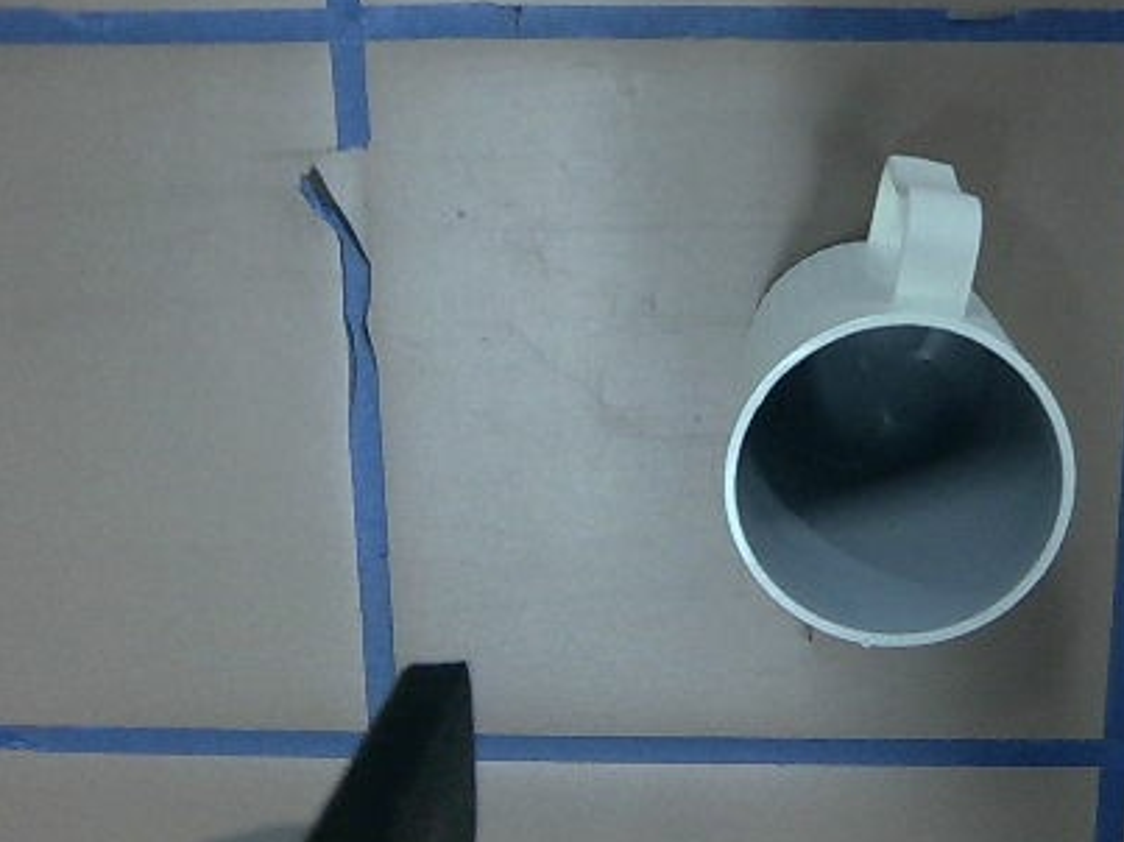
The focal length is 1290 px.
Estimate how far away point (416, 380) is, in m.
0.40
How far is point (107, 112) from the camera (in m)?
0.38
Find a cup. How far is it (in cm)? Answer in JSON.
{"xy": [902, 475], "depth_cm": 39.1}
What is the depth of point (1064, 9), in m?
0.38
